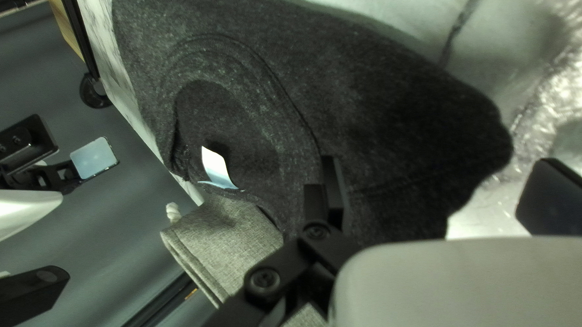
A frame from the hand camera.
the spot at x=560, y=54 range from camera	12.5 centimeters.
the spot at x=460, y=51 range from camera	15.0 centimeters.
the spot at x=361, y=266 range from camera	7.2 centimeters.
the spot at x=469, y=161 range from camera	12.1 centimeters.
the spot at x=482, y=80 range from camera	15.1 centimeters.
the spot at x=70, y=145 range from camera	72.3 centimeters.
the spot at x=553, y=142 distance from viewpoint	14.5 centimeters.
